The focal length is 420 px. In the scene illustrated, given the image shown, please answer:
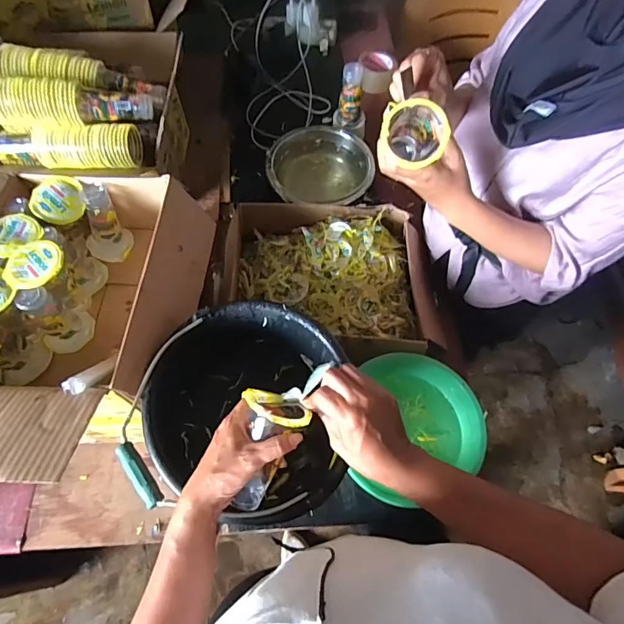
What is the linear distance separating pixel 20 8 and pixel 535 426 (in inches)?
69.25

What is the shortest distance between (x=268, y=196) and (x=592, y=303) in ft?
3.722

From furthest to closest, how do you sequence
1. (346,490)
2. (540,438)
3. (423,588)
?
(540,438) → (346,490) → (423,588)

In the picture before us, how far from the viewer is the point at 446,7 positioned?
4.189 ft

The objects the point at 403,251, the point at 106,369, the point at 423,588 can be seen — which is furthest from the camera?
the point at 403,251

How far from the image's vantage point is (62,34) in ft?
3.010

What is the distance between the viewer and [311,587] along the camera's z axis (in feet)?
0.898

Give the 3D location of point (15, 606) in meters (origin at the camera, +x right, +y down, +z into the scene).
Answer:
(-0.841, 0.833, 1.132)

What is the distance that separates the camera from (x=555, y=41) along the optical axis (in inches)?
20.71

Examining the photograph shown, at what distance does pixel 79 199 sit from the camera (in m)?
0.621

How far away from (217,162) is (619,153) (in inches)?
30.05

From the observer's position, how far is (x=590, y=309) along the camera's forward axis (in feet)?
4.665

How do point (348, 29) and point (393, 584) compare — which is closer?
point (393, 584)

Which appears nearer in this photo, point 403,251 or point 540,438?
point 403,251

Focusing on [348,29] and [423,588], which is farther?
[348,29]

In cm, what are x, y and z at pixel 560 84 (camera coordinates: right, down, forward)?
(28.6, -26.3, 50.5)

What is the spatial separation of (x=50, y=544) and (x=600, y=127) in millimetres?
942

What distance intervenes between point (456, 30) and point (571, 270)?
1.064m

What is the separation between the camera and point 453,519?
1.302 ft

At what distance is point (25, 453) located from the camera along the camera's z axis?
1.342 feet

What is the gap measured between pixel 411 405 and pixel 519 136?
0.439 m

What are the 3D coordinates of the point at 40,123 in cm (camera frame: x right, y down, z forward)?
(-46.8, -32.3, 71.5)

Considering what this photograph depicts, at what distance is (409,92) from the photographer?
1.649ft
